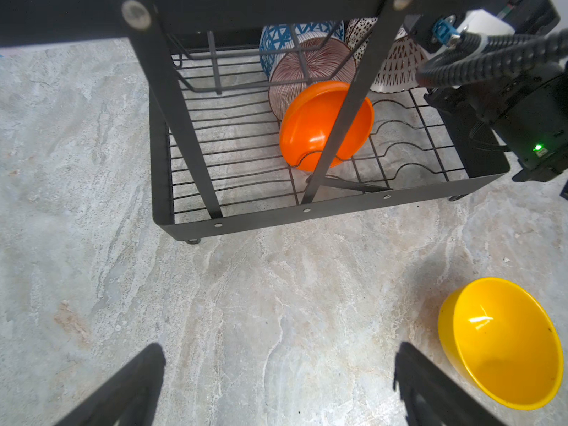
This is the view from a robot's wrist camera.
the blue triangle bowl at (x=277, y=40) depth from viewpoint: 0.298 m
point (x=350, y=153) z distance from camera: 0.320 m
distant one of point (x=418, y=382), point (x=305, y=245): point (x=305, y=245)
